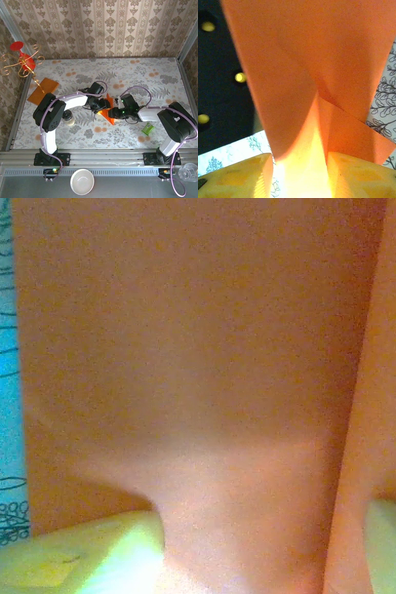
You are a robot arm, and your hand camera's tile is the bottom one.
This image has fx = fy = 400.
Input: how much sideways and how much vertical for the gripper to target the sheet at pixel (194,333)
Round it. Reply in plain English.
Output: The end effector points straight at the sheet at pixel (194,333) after shifting 1 centimeter left and 5 centimeters up.
